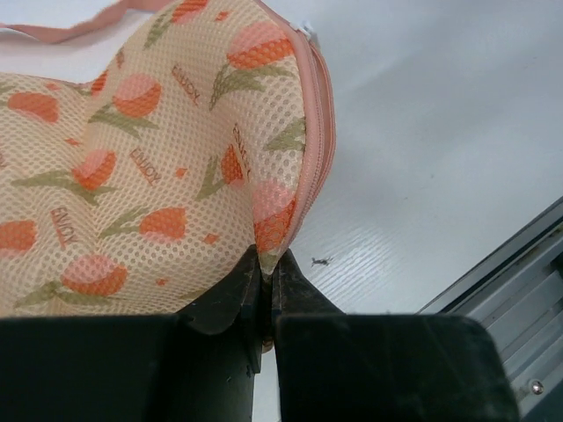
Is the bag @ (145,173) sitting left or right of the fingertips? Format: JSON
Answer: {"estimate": "left"}
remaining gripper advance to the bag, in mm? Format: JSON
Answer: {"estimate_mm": 48}
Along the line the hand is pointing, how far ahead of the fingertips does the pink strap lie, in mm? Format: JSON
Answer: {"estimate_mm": 164}
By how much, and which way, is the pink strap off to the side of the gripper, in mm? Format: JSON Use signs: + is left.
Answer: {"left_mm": 108}
